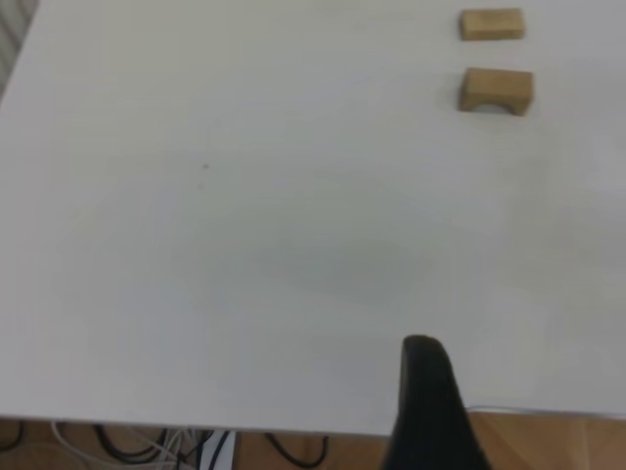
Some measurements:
What's the range from the camera to the surface at (407, 118)?
1: 7 cm
2: 14 cm
3: 57 cm
4: 28 cm
3

Say the depth of the surface at (165, 158).
1: 29 cm
2: 56 cm
3: 15 cm
2

Estimate, in the real 3D scene, the distance from the surface at (335, 414) to the surface at (407, 118).
1: 53 cm
2: 15 cm
3: 29 cm
3

What's the depth of the surface at (335, 414) in this frame?
1: 45 cm
2: 21 cm
3: 218 cm
4: 99 cm
1

For the surface at (97, 62) and the surface at (456, 348), whose distance to the camera is larger?
1: the surface at (456, 348)
2: the surface at (97, 62)
2

The surface at (590, 245) to the surface at (97, 62), how far?
1: 50 cm
2: 103 cm
1

Is it more than 28 cm from the camera to the surface at (97, 98)?
1: No
2: Yes
2

I'd like the distance from the camera to the surface at (590, 245).
1: 28 cm
2: 51 cm
3: 92 cm
4: 167 cm
2

